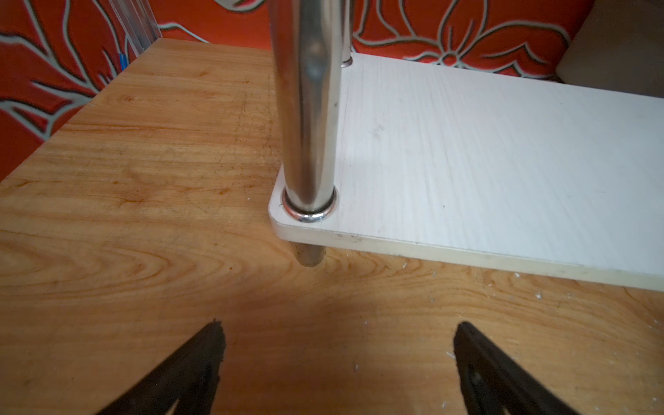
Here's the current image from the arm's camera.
(1) Is it the case that the surface at (x=211, y=392) lies farther from the camera than the surface at (x=210, y=68)? Write 1 for yes and 0 for no.
Solution: 0
(2) Is the surface at (x=219, y=158) nearer the camera than the surface at (x=79, y=84) is? Write 1 for yes and 0 for no.
Solution: 1
(3) Where along the depth axis is the surface at (x=304, y=155), counting from the camera?
Solution: 10.0 cm.
(4) Tell me how far into the scene the surface at (x=126, y=174) sits, measured from the camera.
Solution: 20.2 cm.
(5) The surface at (x=197, y=173) closer than 30 cm to the lens? Write 1 for yes and 0 for no.
Solution: 1
